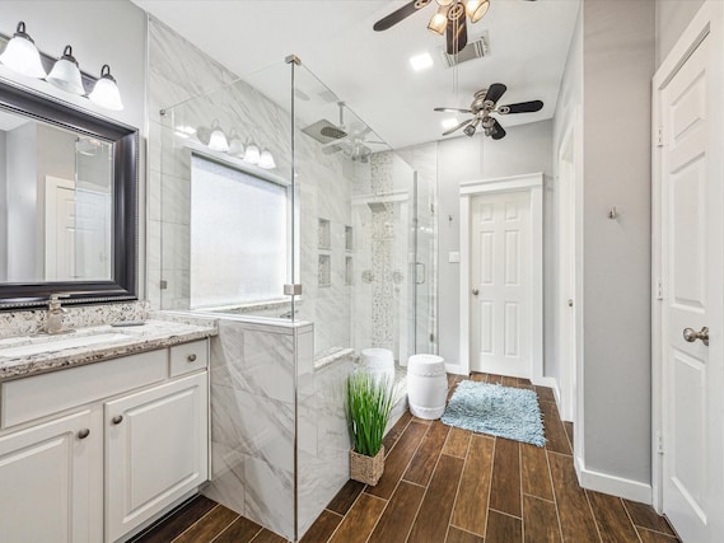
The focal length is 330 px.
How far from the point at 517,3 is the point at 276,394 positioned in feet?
7.93

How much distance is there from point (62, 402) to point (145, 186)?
1.27m

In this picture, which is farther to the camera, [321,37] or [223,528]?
[321,37]

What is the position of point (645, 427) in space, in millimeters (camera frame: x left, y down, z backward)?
(-1400, 775, -1663)

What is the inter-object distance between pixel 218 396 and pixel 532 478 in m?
1.78

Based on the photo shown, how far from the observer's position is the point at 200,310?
6.17 ft

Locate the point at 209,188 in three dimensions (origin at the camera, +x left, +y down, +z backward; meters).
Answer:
(1.00, -0.54, -2.10)

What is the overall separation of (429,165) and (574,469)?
3.05 metres

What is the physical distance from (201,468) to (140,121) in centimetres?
196

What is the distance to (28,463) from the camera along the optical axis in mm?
1030

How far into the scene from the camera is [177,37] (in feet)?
6.81

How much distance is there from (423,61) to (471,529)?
9.19 ft

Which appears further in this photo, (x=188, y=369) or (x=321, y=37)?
(x=321, y=37)

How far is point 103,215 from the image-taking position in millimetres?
1737

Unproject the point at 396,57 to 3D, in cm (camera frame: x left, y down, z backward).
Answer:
(-24, -151, -232)

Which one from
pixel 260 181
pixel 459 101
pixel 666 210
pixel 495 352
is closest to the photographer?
pixel 666 210

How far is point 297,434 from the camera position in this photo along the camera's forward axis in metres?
1.41

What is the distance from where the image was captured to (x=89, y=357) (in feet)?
3.78

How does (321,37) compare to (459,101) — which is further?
(459,101)

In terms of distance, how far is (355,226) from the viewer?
2373mm

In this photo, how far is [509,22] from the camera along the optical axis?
1.98 metres

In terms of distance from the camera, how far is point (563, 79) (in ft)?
8.39

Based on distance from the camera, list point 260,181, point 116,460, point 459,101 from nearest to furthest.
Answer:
point 116,460, point 260,181, point 459,101
